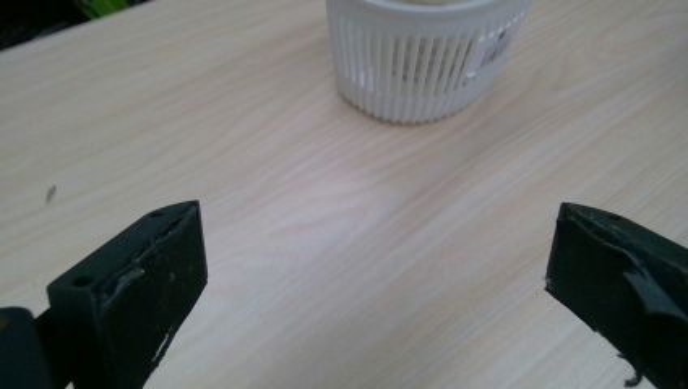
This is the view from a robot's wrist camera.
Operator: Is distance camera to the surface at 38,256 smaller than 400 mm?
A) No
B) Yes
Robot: B
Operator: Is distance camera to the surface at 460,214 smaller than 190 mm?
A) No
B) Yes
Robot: A
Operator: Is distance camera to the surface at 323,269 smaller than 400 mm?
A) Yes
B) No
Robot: A
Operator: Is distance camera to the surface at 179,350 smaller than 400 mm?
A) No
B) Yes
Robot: B
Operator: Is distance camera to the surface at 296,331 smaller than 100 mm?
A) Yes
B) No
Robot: B
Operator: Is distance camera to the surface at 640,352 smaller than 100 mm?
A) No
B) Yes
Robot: B
